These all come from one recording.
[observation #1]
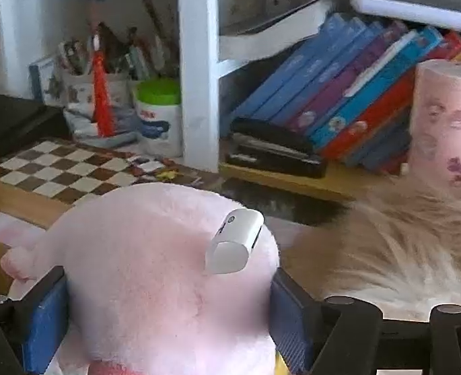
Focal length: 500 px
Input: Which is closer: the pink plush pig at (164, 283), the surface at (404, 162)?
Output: the pink plush pig at (164, 283)
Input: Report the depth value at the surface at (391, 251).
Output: roughly 15.1 inches
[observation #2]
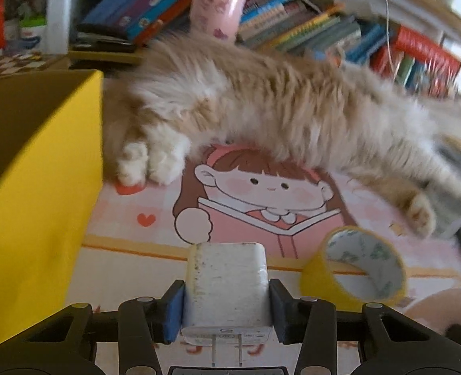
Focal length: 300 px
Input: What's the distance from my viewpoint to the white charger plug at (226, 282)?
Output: roughly 4.9 inches
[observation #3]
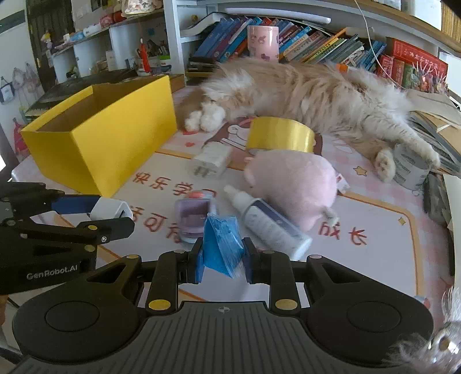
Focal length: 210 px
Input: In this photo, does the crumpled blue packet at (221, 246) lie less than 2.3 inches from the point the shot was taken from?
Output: no
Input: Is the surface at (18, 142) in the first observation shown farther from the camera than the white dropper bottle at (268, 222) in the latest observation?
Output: yes
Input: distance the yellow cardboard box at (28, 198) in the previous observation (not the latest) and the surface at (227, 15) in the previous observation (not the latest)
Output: roughly 17.2 inches
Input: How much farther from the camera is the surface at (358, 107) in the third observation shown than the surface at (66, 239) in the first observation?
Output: 7.7 inches
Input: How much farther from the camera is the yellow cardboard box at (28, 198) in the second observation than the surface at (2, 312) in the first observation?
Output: 1.0 inches
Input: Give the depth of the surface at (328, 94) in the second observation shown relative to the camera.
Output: roughly 14.1 inches
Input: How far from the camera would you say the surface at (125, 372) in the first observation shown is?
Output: roughly 4.2 inches
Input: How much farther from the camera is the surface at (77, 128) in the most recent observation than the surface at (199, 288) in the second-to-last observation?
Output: 3.0 inches
